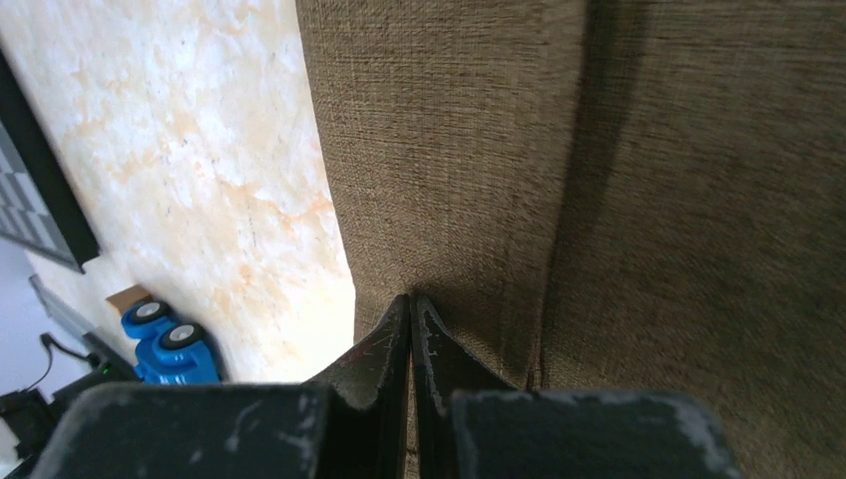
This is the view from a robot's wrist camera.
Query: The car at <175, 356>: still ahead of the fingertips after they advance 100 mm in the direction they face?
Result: Nope.
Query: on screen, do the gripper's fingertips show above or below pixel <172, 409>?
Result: Above.
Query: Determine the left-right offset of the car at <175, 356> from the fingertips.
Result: Left 15.9 cm.
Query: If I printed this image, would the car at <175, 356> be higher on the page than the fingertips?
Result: Nope.
